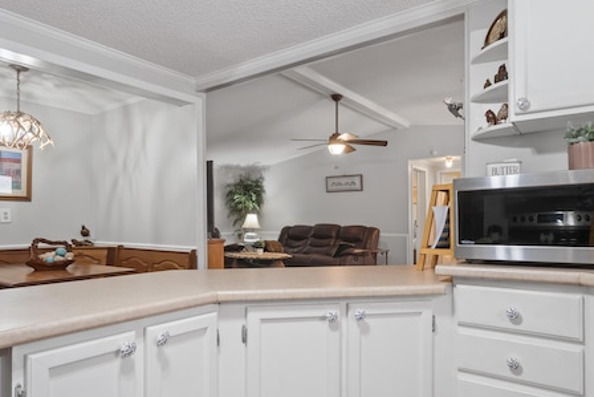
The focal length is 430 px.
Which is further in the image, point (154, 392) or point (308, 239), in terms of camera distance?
point (308, 239)

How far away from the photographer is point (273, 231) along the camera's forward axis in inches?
363

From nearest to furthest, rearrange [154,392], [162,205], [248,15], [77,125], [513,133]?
1. [154,392]
2. [513,133]
3. [248,15]
4. [162,205]
5. [77,125]

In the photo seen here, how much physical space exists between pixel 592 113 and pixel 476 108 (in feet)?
1.88

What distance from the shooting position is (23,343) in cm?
105

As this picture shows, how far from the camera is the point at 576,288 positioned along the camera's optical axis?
4.54 ft

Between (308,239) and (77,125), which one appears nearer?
(77,125)

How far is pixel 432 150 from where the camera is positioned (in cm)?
739

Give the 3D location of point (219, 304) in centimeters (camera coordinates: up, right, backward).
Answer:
(-37, -27, -152)

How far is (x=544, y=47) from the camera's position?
1656 mm

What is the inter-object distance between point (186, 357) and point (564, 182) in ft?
4.65

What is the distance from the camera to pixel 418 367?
1.61 metres

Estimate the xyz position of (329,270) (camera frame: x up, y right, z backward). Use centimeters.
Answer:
(-35, 16, -209)

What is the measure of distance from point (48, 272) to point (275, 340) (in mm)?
2028

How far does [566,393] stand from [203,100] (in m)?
3.25

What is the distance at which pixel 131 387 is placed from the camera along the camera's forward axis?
4.12 ft

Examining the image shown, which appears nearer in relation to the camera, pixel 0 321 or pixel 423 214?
pixel 0 321

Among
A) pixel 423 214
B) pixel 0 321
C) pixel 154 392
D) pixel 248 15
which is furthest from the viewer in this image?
pixel 423 214

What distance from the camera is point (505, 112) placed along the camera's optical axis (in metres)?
1.87

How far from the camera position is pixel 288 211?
9.05 metres

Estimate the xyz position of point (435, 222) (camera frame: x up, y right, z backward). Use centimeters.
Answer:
(-11, 64, -197)

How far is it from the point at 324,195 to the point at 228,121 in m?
3.04

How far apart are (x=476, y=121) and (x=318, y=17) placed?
107 cm
